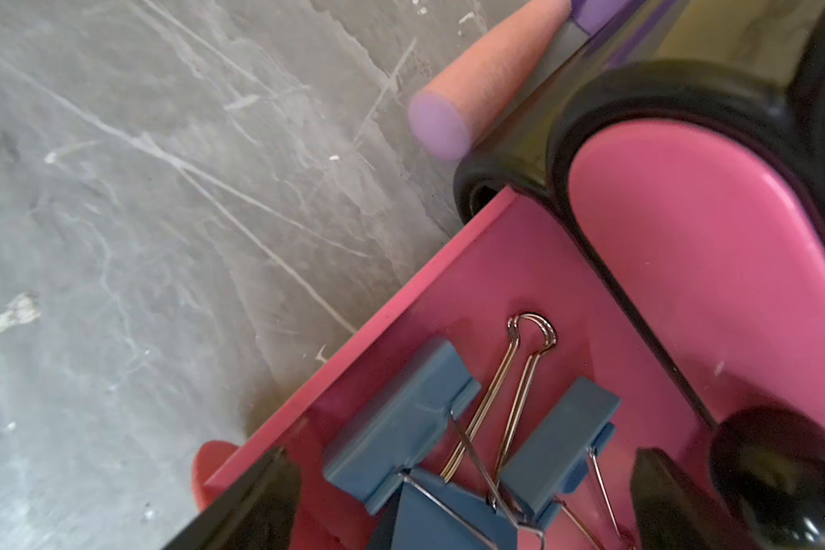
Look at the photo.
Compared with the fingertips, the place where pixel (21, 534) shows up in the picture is lower.
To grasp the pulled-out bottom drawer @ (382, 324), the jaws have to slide left.
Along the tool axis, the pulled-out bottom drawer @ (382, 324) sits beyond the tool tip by 28 millimeters.
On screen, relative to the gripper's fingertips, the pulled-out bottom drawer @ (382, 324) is higher.
